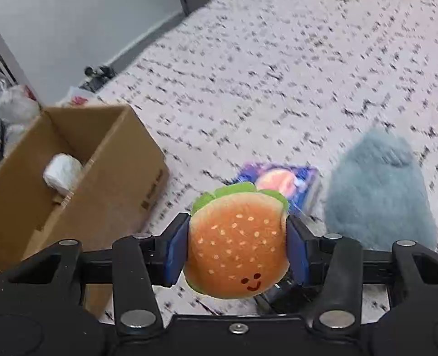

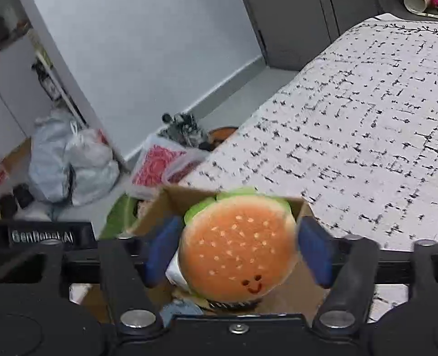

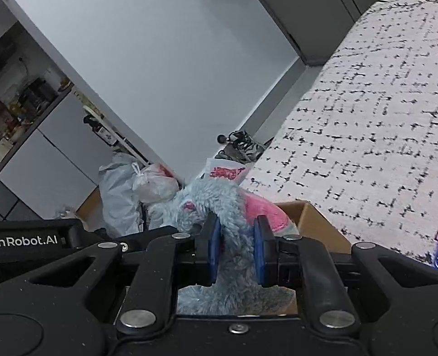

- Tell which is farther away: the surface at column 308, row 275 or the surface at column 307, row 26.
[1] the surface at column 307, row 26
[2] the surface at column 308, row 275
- 1
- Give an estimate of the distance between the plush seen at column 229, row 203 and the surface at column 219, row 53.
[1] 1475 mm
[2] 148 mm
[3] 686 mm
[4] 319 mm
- 1
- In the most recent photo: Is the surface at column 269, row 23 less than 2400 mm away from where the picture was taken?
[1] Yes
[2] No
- 1
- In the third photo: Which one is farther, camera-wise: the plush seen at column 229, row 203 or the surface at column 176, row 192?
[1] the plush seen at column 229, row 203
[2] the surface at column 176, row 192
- 2
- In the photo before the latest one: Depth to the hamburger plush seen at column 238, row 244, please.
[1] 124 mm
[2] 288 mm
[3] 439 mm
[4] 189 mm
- 1
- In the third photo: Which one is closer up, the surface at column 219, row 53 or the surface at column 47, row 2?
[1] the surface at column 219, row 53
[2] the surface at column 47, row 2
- 2
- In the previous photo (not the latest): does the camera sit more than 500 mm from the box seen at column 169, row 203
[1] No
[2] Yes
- 1
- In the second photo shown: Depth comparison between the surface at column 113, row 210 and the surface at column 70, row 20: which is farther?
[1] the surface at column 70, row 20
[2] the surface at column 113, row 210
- 2
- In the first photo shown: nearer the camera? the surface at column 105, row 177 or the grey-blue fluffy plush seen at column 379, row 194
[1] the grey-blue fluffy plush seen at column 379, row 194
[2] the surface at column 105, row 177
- 1
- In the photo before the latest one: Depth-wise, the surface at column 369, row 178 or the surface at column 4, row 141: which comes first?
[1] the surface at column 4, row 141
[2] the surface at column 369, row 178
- 2
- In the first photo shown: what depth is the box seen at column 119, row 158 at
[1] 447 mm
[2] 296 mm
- 2
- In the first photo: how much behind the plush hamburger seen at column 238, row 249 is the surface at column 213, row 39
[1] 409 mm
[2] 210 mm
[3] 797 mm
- 1
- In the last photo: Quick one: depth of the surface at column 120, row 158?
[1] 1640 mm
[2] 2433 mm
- 1
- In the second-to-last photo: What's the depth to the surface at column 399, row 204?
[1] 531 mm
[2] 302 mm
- 2
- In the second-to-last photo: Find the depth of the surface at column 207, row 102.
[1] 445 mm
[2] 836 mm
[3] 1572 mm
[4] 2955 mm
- 3
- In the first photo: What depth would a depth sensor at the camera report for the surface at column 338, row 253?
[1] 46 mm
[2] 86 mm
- 2
